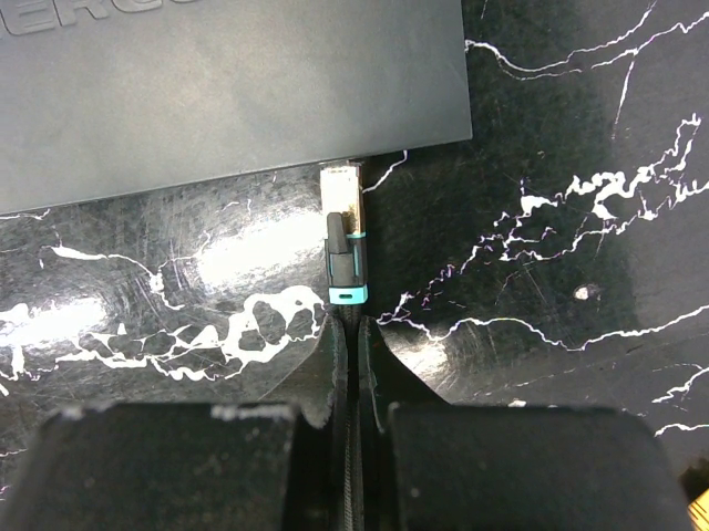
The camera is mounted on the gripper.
Relative to the camera, the plug at (346, 235) sits at a depth of 5.3 inches.
Seen from the camera, the point at (350, 204) lies at a depth of 5.2 inches.
A straight line from the plug at (346, 235) to the point at (217, 168) would be 1.6 inches long.
For the point at (217, 168) versus the point at (409, 330), closer to the camera is the point at (217, 168).
Relative to the camera, the point at (572, 97) sits at a depth of 5.1 inches.
